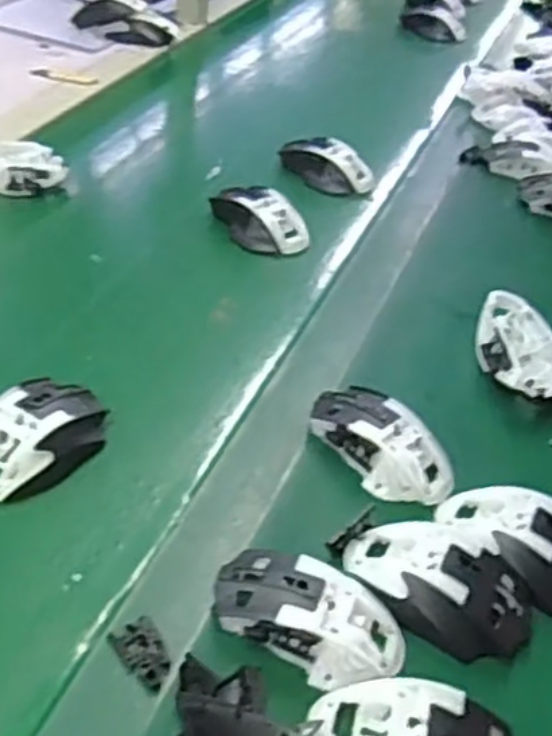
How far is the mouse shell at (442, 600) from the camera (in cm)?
56.5
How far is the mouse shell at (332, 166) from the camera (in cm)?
100.6
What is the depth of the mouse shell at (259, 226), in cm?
90.1
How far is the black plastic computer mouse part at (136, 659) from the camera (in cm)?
51.1
